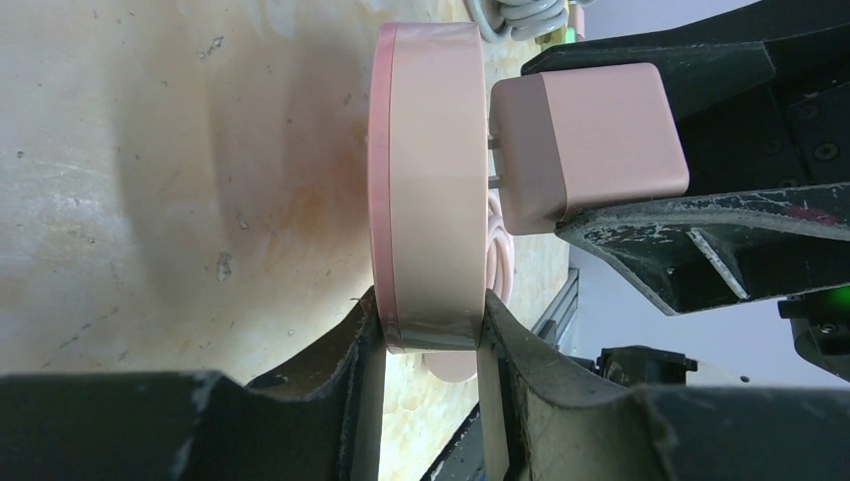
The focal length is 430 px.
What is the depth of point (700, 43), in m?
0.121
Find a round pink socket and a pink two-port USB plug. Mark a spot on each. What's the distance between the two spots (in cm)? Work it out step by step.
Round pink socket: pixel (430, 200), depth ≈ 10.0 cm
Pink two-port USB plug: pixel (587, 140), depth ≈ 10.8 cm
Offset across the image ≈ 4.3 cm
Depth offset = 10.8 − 10.0 = 0.8 cm
Distance = √(offset across the image² + depth offset²) = √(4.3² + 0.8²) = 4.4 cm
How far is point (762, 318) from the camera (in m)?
0.639
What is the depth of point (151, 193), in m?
0.112
